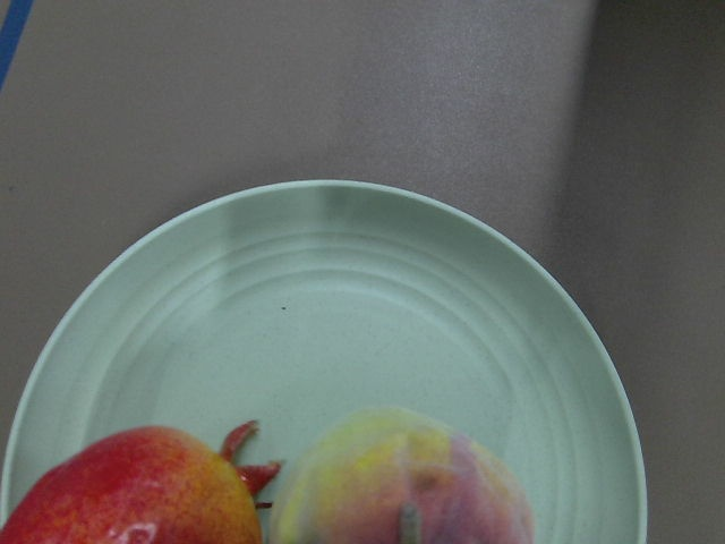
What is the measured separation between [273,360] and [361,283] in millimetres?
49

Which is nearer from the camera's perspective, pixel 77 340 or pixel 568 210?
pixel 77 340

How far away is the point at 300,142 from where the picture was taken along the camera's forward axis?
0.236 m

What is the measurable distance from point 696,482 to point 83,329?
0.831 feet

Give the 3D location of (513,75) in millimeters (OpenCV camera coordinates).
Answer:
(70, -90, 241)

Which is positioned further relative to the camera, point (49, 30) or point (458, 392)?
point (49, 30)

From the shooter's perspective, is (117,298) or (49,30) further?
(49,30)

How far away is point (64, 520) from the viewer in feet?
0.486

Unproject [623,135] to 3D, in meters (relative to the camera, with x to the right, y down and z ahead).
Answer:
(0.119, -0.062, 0.237)

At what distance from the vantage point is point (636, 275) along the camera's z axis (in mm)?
227

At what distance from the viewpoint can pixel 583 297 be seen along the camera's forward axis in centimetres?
22.6

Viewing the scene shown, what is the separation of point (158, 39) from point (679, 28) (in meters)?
0.243

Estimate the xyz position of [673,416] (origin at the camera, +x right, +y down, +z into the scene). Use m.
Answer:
(0.130, 0.061, 0.218)

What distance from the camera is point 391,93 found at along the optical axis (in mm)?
239

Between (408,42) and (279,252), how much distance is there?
115mm

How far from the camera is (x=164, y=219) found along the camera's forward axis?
23.3cm

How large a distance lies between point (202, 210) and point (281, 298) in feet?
0.159

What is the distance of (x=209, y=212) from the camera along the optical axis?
0.673 ft

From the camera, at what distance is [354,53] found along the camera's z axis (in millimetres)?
241

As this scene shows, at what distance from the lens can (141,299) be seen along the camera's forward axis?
0.684 feet

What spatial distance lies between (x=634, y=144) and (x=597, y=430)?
12.7cm
